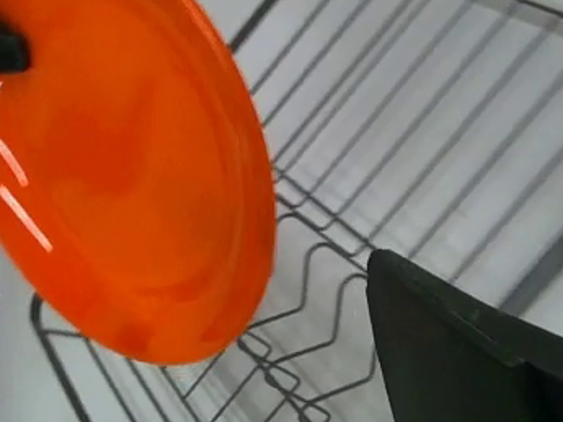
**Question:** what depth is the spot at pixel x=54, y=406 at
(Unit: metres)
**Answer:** 0.548

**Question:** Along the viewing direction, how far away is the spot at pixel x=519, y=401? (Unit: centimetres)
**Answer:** 8.2

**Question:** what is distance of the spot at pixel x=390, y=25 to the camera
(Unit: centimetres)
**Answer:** 51.2

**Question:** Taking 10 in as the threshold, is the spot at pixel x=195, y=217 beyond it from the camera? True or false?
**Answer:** false

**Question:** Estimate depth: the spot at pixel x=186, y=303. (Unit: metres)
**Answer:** 0.201

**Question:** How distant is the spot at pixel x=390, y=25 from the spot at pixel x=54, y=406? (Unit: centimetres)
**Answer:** 42.6

